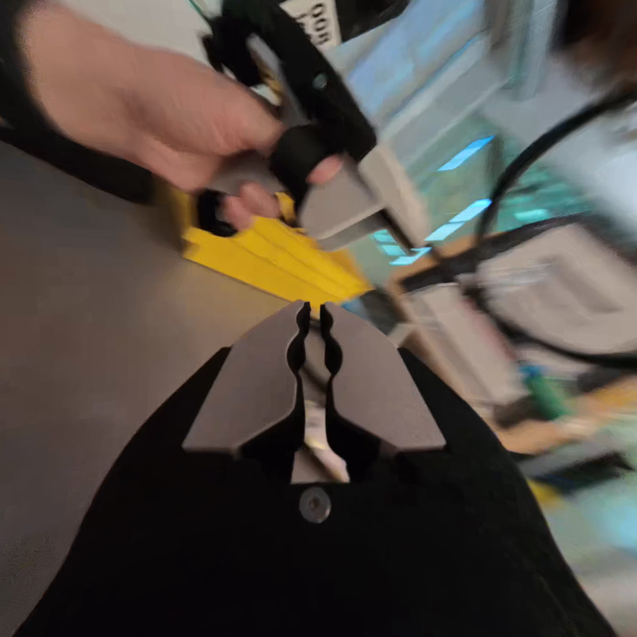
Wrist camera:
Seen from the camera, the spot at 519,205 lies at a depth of 3.94 metres.
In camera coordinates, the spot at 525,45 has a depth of 2.26 metres.
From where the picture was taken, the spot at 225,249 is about 0.29 metres away.
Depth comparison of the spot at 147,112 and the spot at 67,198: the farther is the spot at 67,198.
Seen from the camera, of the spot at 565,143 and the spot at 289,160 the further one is the spot at 565,143.
